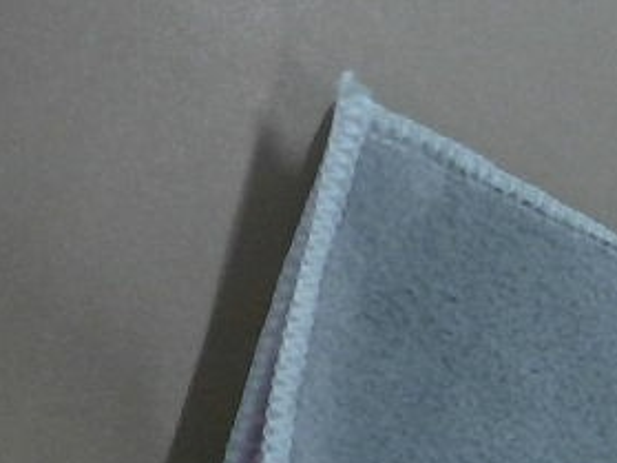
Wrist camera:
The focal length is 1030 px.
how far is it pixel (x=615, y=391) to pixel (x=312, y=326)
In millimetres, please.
83 mm

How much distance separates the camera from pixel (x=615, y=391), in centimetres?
23.8 cm

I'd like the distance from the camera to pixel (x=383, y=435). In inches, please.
7.8 in

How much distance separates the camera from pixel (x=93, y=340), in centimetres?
17.1 cm

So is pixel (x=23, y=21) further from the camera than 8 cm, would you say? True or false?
true

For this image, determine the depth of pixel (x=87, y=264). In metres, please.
0.171 m

